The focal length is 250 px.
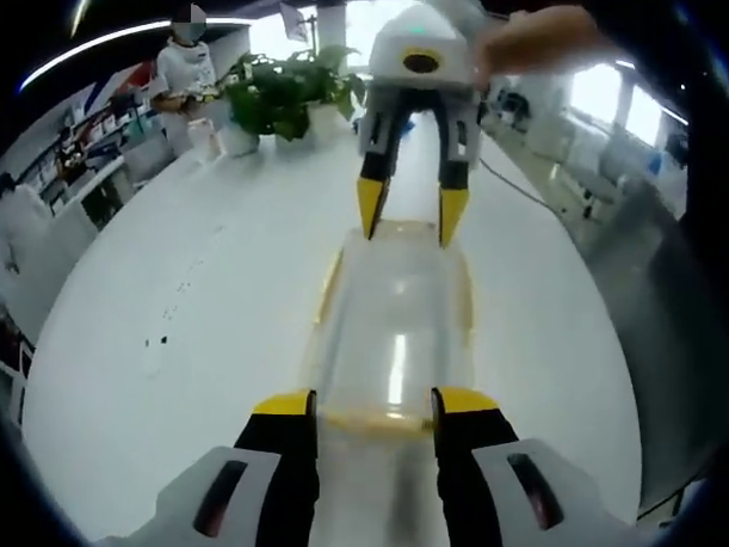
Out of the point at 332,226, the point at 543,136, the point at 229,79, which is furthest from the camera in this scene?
the point at 543,136

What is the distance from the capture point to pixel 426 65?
0.119m

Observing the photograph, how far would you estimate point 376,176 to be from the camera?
0.623ft

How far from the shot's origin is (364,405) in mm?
193

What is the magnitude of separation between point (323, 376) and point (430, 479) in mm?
131

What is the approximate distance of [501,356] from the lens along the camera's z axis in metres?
0.215

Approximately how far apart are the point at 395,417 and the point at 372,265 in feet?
0.574

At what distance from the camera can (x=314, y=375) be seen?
0.702ft

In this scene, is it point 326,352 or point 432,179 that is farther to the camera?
point 432,179

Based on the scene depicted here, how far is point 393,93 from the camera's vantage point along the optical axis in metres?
0.165

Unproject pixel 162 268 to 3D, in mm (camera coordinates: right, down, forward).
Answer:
(-331, -8, 317)

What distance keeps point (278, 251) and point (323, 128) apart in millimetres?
385

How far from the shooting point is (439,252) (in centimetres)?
31.4

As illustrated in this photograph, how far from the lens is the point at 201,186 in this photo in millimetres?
504

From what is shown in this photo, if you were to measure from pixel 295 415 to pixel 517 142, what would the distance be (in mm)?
3905

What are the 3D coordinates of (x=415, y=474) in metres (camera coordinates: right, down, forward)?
(0.038, 0.159, 0.150)

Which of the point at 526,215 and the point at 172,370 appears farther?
the point at 526,215
